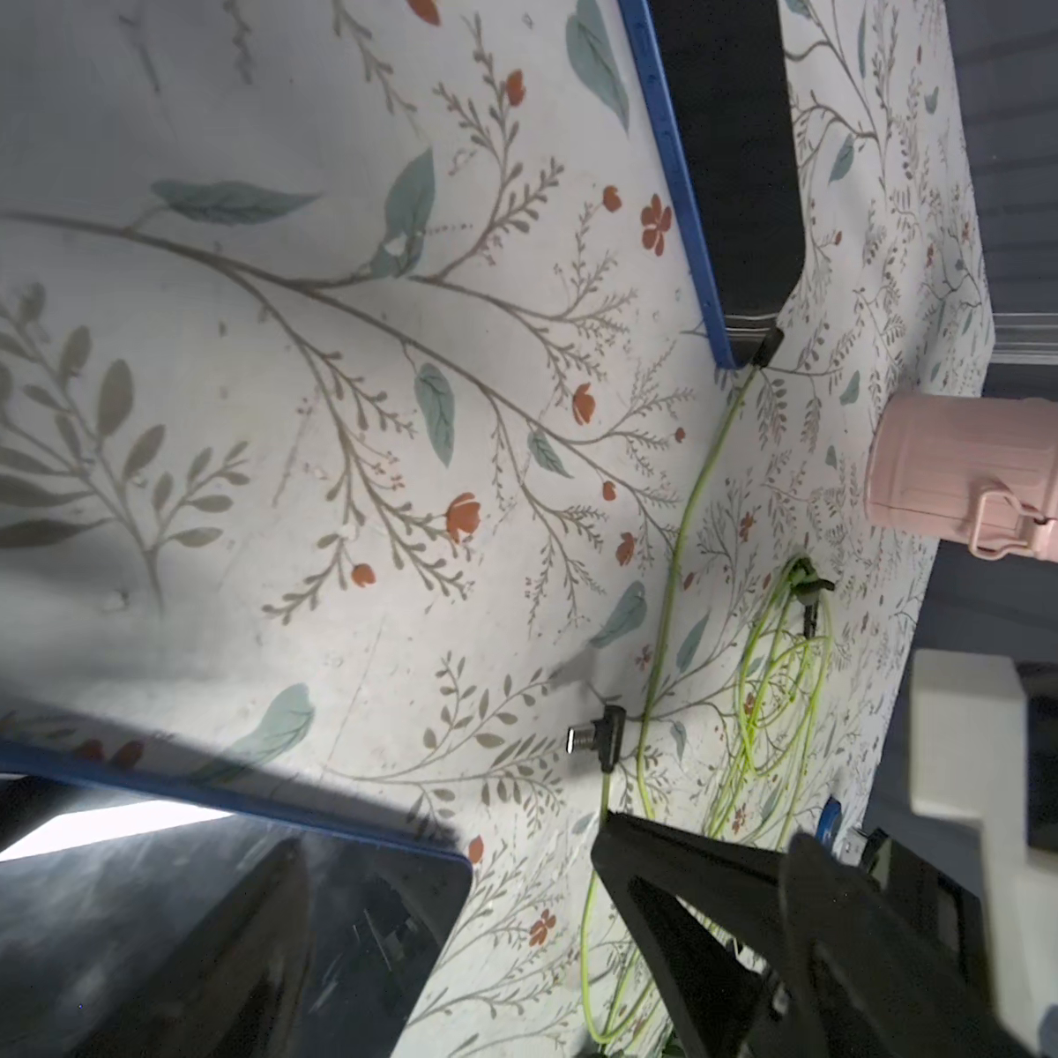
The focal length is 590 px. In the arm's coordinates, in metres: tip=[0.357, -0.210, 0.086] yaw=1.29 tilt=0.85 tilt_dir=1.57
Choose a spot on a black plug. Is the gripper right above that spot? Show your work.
Black plug: pixel (769, 344)
Going straight down, the gripper lands at: (331, 707)
Offset right in the image: about 0.198 m
Offset up in the image: about 0.079 m
Image right, in the arm's axes = (cos(yaw), sin(yaw)) = (cos(1.29), sin(1.29)) = (0.277, 0.961)
Image up, in the arm's axes = (-sin(yaw), cos(yaw)) = (-0.961, 0.277)
Move = offset right * image right + offset up * image up = 0.198 * (0.277, 0.961) + 0.079 * (-0.961, 0.277) = (-0.021, 0.212) m
New position = tip + move = (0.357, -0.210) + (-0.021, 0.212) = (0.336, 0.002) m
Distance to move = sqrt((-0.021)^2 + 0.212^2) = 0.213 m
Lined up (within 0.02 m)? 0.213 >= 0.02, so no
